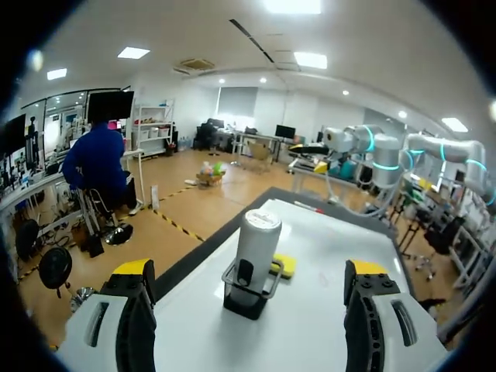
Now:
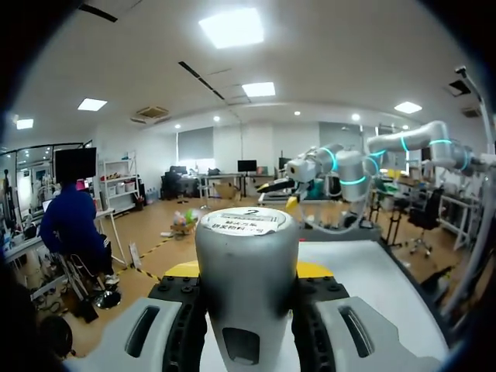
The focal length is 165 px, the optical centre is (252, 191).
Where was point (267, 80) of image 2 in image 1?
[320, 53]
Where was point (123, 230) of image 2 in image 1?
[149, 172]
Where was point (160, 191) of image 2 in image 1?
[193, 140]
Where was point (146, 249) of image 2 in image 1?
[168, 193]
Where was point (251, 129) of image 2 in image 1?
[296, 97]
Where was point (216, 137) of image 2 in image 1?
[259, 98]
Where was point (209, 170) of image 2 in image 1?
[247, 128]
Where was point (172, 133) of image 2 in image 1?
[215, 87]
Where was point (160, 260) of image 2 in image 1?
[179, 205]
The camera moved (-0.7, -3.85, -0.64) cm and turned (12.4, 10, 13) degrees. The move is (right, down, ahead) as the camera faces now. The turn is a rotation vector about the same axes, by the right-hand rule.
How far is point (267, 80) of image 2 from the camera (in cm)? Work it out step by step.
Match in image 1: (320, 53)
Lens distortion: too large to triangulate
Depth by eye ≈ 249.7 cm
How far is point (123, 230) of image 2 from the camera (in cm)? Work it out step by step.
Match in image 1: (149, 172)
Lens distortion: too large to triangulate
Depth by eye ≈ 243.7 cm
